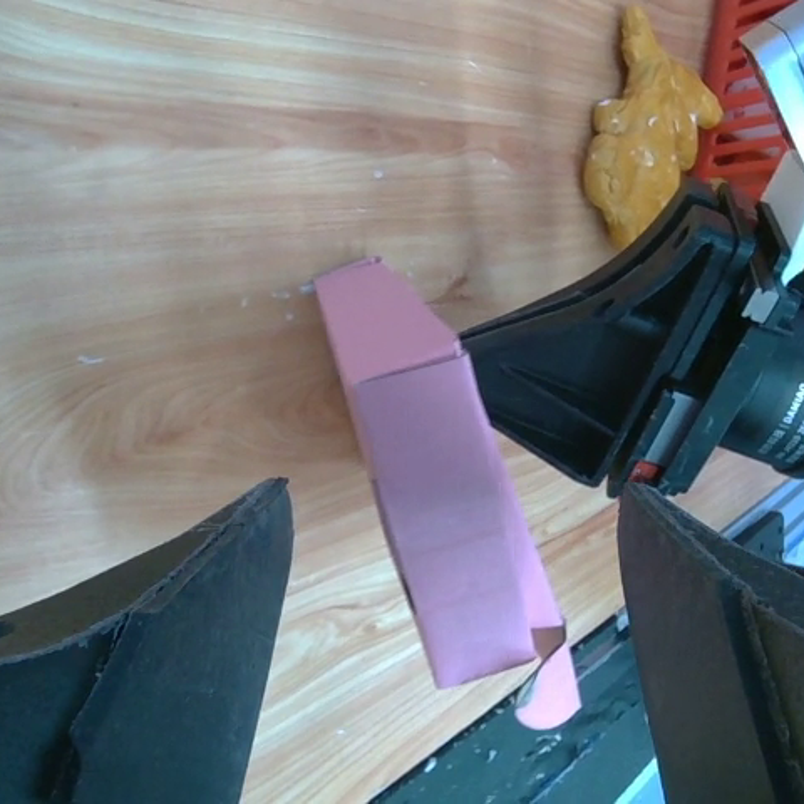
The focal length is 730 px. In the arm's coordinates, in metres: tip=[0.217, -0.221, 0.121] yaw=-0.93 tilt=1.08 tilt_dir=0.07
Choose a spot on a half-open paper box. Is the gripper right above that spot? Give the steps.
Half-open paper box: pixel (489, 618)
Going straight down, the gripper lands at: (453, 493)
Error right in the picture ≈ 0.006 m
Error up in the picture ≈ -0.026 m
Picture right, in the arm's axes = (cos(yaw), sin(yaw)) = (cos(-0.93), sin(-0.93)) = (0.598, -0.802)
Picture up, in the arm's axes = (-sin(yaw), cos(yaw)) = (0.802, 0.598)
Move = error right × picture right + error up × picture up = 0.006 × (0.598, -0.802) + (-0.026) × (0.802, 0.598) = (-0.017, -0.020) m
New position = tip + move = (0.217, -0.221) + (-0.017, -0.020) = (0.200, -0.241) m
Length of the move = √((-0.017)² + (-0.020)²) = 0.026 m
Lined up (within 0.02 m)? 0.026 ≥ 0.02, so no
